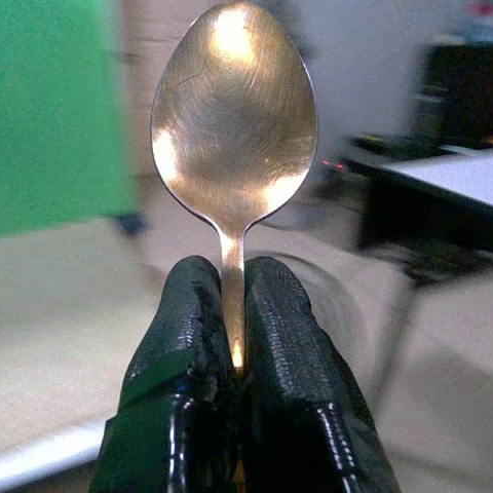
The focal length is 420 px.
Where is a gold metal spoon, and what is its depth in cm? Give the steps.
Pixel: (234, 112)
Opposite edges: (153, 158), (286, 202)
Size in the image = sqrt((286 - 153)**2 + (202 - 158)**2) = 140 px
Actual size ~ 4.0 cm
Distance from the camera = focal length * actual size / size in the image = 420 * 4.0 / 140 = 12.0 cm
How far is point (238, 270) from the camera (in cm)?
10.2
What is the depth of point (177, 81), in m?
0.115
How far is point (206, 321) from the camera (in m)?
0.071
